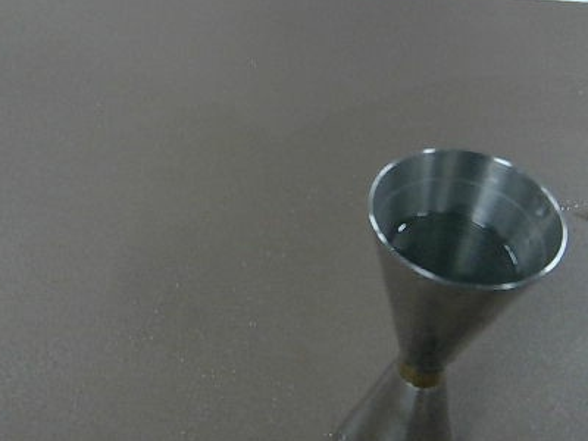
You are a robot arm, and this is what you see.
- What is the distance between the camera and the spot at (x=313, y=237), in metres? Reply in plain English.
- From where the picture was taken, the spot at (x=313, y=237) is about 0.317 metres away.
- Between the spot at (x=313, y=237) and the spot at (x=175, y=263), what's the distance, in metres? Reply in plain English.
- A string stretched from the spot at (x=313, y=237) to the spot at (x=175, y=263) would measure 0.064 metres.
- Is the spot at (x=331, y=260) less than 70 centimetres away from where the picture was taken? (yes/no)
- yes
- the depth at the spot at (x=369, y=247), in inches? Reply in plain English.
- The spot at (x=369, y=247) appears at a camera distance of 12.3 inches.
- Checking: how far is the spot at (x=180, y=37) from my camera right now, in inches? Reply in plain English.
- Measured from the camera, the spot at (x=180, y=37) is 17.2 inches away.
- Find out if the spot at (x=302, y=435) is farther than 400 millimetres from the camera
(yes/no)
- no
